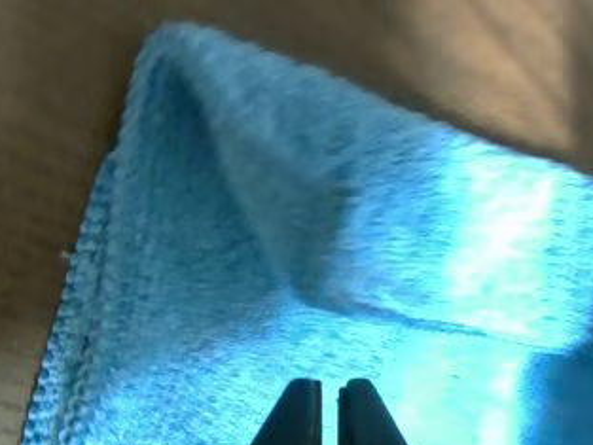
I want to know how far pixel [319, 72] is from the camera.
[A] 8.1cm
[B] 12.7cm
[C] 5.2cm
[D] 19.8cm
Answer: B
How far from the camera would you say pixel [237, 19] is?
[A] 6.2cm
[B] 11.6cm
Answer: B
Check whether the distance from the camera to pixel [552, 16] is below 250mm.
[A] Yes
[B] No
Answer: A
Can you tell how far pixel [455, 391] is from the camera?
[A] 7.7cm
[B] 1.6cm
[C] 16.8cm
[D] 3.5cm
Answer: C
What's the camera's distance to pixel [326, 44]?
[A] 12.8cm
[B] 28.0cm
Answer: A
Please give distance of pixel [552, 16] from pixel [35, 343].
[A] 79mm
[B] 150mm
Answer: B
